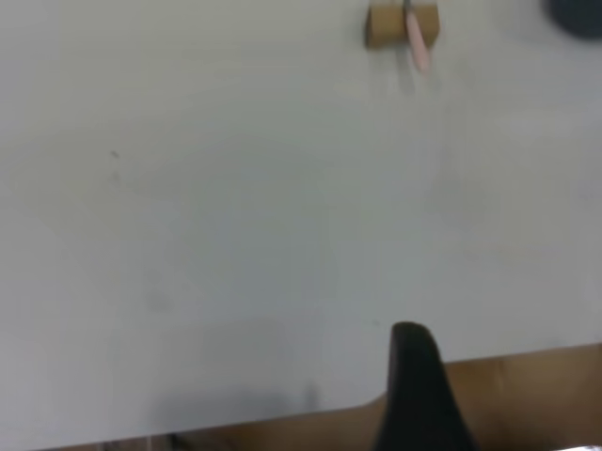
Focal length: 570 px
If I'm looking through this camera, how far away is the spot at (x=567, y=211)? Its depth is about 50.1 cm.
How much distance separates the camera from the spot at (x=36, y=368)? That's 44.8 cm.
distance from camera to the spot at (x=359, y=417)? It's roughly 44.8 cm from the lens.
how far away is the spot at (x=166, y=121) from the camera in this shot Its depth is about 51.0 cm.
